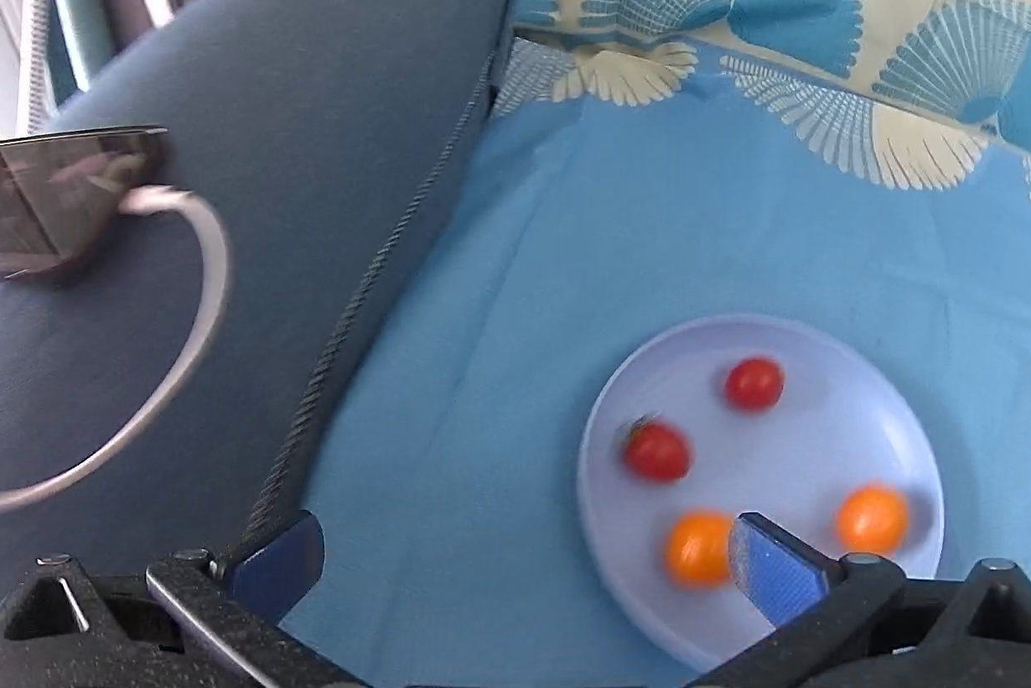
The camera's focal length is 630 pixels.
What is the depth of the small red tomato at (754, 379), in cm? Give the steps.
Actual size ≈ 2.9 cm
Endpoints: (754, 357), (754, 411)
Size in the image = 411 − 357 = 54 px
Distance = focal length × actual size ÷ size in the image = 630 × 2.9 ÷ 54 = 33.8 cm
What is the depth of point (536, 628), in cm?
26.1
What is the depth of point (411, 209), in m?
0.370
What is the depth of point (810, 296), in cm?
37.8
